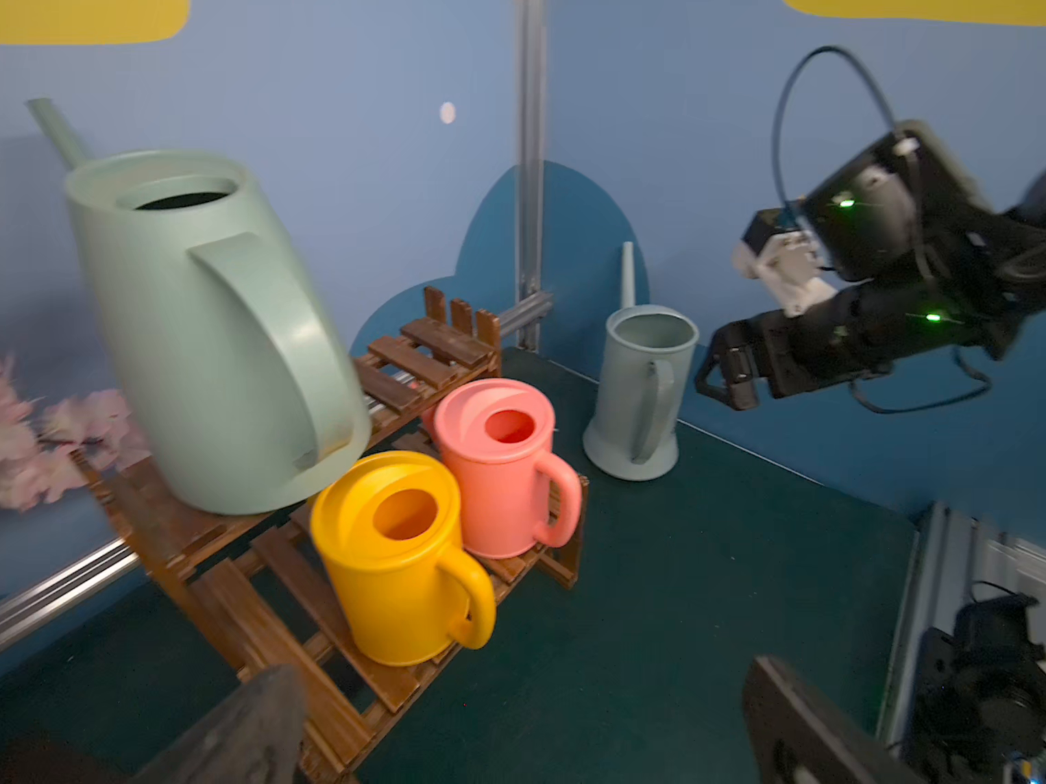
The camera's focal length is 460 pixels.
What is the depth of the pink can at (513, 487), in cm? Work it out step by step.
True span: about 13.6 cm
Opposite edges: (480, 380), (532, 546)
Span in pixels = sqrt((532 - 480)^2 + (546 - 380)^2) = 174 px
Distance from the camera = focal length * true span / span in pixels = 460 * 13.6 / 174 = 36.0 cm
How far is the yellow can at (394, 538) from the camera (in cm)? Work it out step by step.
True span: about 14.0 cm
Opposite edges: (366, 457), (434, 655)
Span in pixels = sqrt((434 - 366)^2 + (655 - 457)^2) = 209 px
Distance from the camera = focal length * true span / span in pixels = 460 * 14.0 / 209 = 30.8 cm
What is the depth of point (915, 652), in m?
0.487
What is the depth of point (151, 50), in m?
0.378
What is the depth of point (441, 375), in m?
0.378
